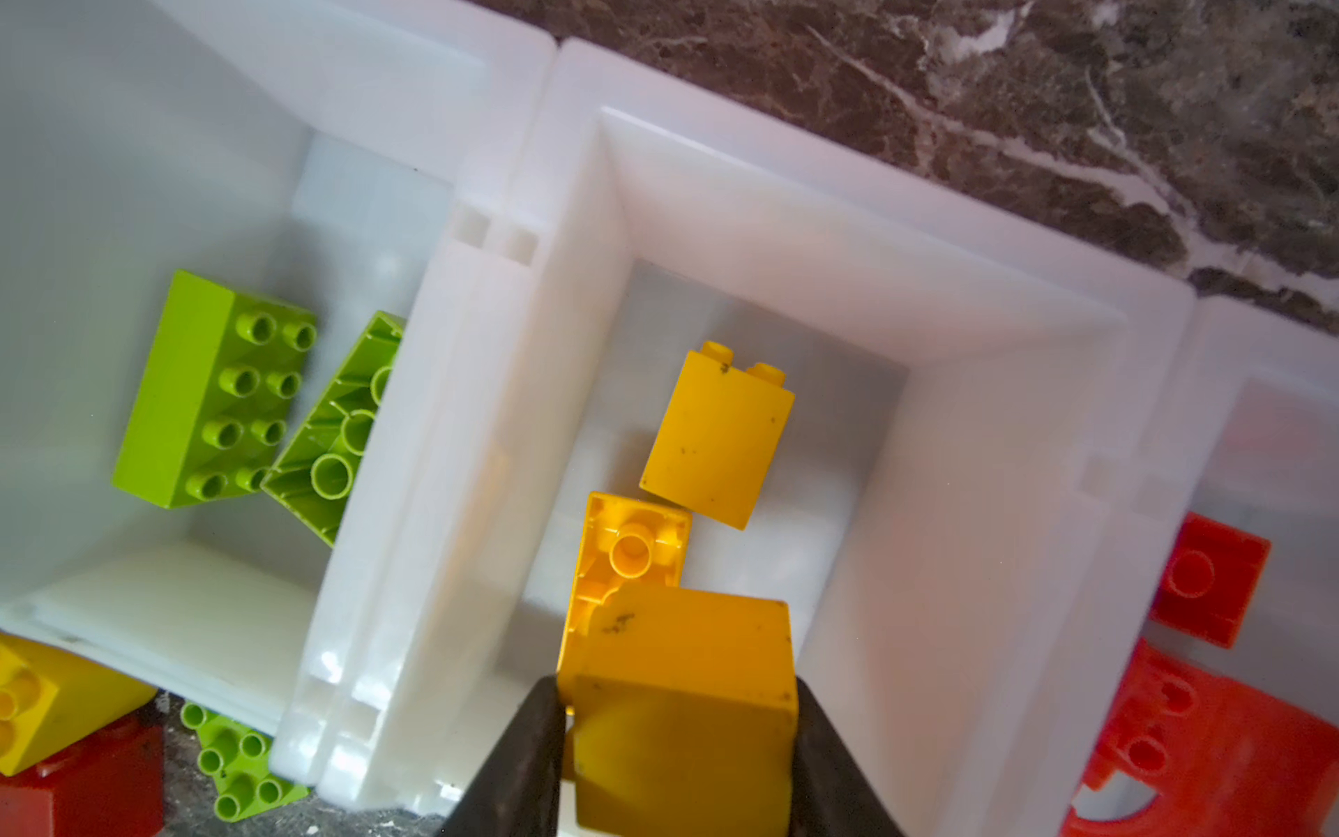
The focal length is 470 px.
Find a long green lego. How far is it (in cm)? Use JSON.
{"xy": [220, 385], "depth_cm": 13.7}
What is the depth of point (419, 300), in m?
0.086
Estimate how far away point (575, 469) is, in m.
0.161
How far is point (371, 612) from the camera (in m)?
0.088
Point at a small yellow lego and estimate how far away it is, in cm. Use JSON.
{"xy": [727, 413], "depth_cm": 12.8}
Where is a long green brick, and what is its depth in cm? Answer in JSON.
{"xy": [234, 748], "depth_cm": 16.5}
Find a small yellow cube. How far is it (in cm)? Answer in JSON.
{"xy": [685, 707], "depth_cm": 7.7}
